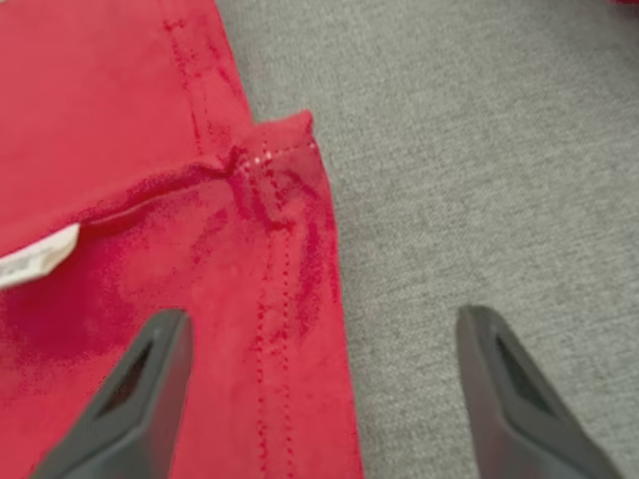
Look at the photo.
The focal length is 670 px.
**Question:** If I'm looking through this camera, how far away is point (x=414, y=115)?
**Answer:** 18.6 cm.

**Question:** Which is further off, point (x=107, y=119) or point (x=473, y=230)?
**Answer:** Point (x=107, y=119).

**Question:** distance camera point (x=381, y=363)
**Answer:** 13.9 cm.

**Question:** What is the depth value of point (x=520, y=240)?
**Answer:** 15.3 cm.

